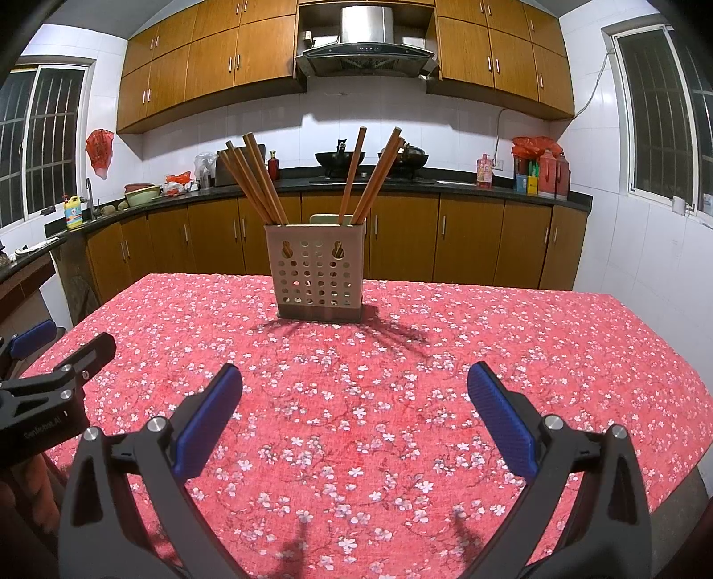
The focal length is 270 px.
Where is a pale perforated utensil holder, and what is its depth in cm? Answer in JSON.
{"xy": [315, 260], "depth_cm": 36.5}
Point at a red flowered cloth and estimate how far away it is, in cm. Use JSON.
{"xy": [355, 459], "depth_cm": 20.0}
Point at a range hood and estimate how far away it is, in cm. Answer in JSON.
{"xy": [330, 61], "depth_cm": 128.5}
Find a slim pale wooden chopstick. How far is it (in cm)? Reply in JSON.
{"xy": [268, 188], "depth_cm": 32.2}
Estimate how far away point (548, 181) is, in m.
1.477
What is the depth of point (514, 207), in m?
1.402
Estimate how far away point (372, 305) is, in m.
0.452
